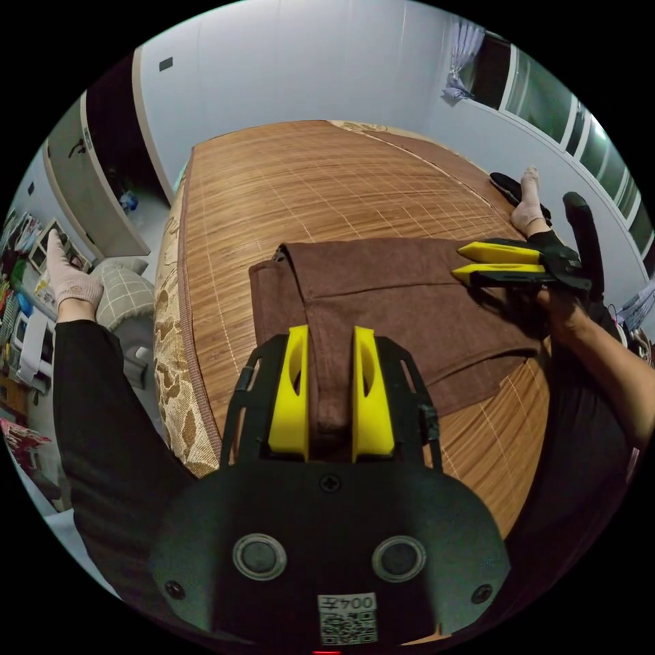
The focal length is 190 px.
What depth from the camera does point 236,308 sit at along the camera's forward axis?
0.204m

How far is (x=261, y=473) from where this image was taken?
0.047 meters

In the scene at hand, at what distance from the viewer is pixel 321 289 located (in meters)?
0.201

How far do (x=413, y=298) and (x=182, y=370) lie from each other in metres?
0.271

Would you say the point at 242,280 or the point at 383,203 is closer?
the point at 242,280

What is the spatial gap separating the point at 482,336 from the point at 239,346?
0.286 metres

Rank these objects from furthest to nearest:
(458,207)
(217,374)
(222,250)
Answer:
1. (458,207)
2. (222,250)
3. (217,374)

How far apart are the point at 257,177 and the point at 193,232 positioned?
0.226 m

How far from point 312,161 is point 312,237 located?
1.214 ft

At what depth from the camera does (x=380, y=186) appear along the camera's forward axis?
1.194 feet

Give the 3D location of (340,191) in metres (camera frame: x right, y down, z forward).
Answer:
(0.021, -0.294, 0.335)

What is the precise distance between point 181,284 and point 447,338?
343mm

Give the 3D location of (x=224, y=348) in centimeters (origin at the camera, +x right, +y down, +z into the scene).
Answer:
(-10.9, 1.5, 18.3)

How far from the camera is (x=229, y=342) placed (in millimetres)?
186

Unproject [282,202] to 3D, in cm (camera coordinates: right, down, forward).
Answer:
(-8.7, -24.1, 30.2)

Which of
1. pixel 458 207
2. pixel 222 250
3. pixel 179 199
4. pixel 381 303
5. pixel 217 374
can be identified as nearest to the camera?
pixel 217 374

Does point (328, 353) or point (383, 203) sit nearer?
point (328, 353)

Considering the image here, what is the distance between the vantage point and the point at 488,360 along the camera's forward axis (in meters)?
0.190

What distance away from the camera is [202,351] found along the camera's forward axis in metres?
0.179

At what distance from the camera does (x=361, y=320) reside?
0.189m

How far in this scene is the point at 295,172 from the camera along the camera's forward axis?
1.211ft

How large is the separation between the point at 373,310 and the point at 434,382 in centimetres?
9.5

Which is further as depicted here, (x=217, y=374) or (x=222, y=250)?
(x=222, y=250)
